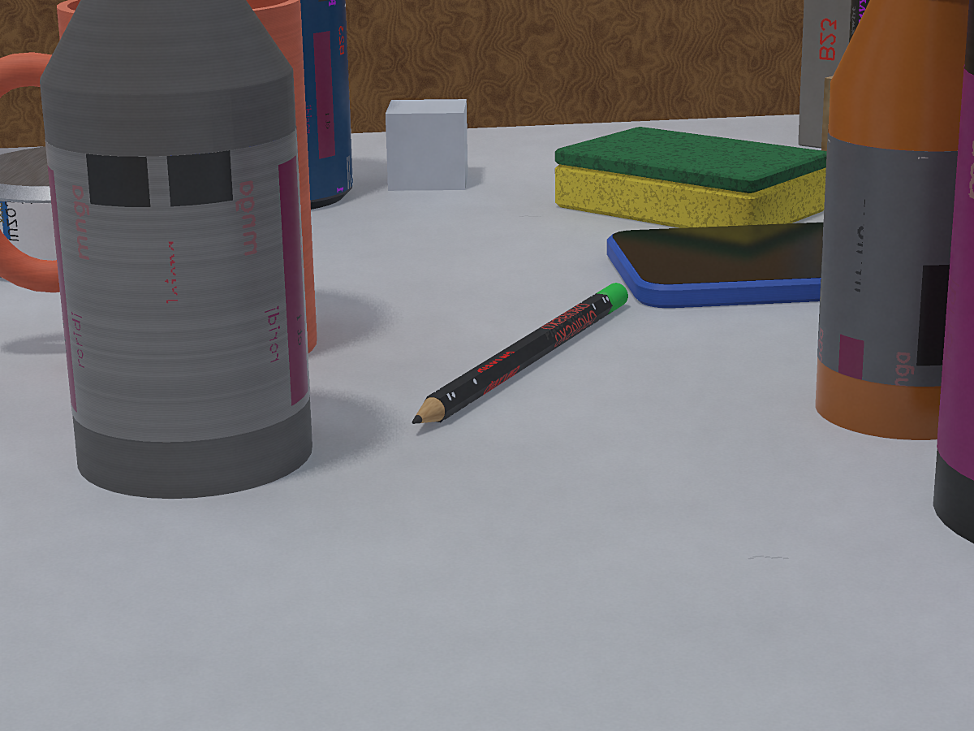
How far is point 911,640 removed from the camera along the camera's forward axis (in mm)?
352

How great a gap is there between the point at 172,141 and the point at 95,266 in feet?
0.122

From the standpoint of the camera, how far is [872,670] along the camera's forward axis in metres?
0.341

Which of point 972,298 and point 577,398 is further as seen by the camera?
point 577,398

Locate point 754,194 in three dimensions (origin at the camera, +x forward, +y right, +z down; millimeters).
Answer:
(653, 101, -64)

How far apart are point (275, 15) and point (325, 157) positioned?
0.708ft

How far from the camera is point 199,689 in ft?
1.107

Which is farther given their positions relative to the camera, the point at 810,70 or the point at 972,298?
the point at 810,70

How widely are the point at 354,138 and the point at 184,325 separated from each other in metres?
0.455

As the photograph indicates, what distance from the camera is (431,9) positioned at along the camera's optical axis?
3.701 ft

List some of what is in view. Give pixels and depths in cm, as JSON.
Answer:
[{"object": "sponge", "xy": [690, 179], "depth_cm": 66.5}]

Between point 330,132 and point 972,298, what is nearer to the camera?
point 972,298

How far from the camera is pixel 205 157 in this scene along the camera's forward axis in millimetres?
403

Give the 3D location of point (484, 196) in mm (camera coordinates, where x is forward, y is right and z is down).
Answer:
(733, -1, -71)

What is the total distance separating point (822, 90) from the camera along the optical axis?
0.808m

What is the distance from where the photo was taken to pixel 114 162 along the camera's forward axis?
0.402 metres

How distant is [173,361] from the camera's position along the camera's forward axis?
417mm

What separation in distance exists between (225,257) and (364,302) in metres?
0.176
